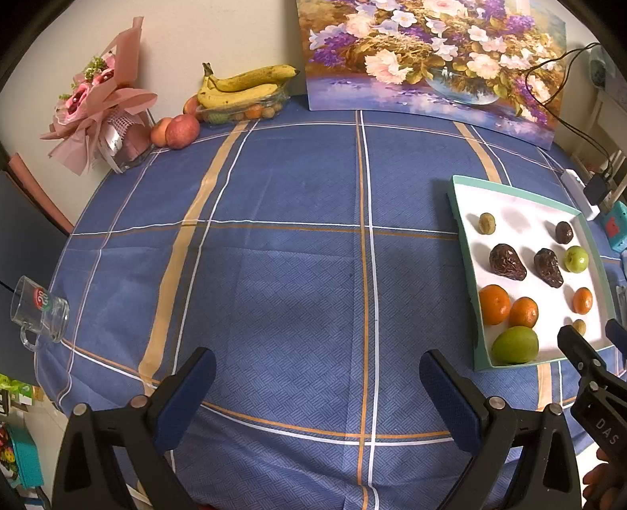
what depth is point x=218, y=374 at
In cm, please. 19.8cm.
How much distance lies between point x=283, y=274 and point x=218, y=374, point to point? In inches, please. 4.7in.
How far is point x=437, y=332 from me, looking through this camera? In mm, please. 199mm.
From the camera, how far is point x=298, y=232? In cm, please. 27.1cm.
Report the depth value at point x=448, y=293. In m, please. 0.217m.
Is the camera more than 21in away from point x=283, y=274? Nope.
